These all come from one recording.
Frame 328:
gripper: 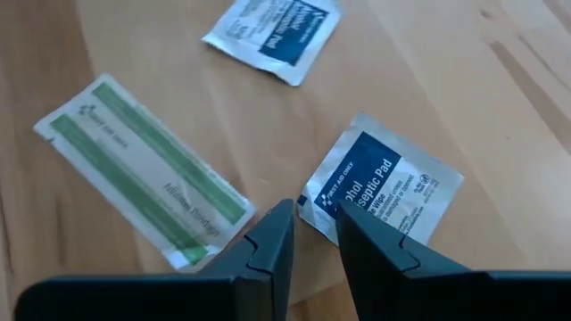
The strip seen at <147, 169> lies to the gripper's left.
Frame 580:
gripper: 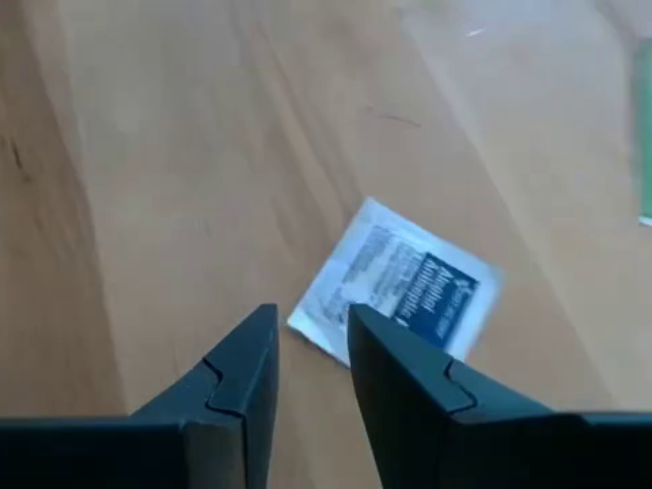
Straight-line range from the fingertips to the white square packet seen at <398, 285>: 4.0 centimetres.
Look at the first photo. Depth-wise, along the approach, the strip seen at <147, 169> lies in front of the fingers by 1.1 centimetres.
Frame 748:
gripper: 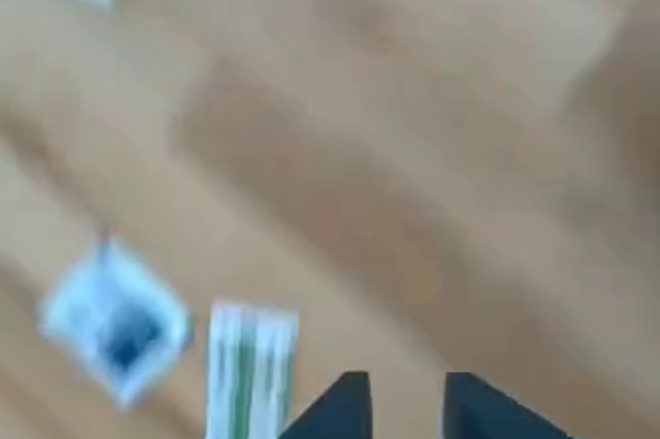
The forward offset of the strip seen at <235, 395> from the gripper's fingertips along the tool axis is 15.2 centimetres.
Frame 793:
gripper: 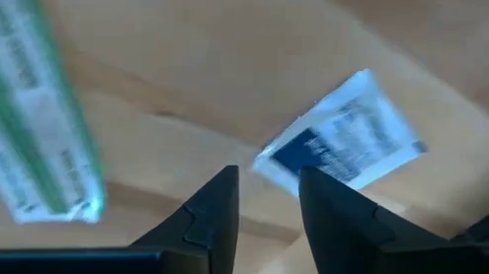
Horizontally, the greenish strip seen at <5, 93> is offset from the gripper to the left.
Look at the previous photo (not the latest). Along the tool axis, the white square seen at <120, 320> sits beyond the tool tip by 16.0 centimetres.
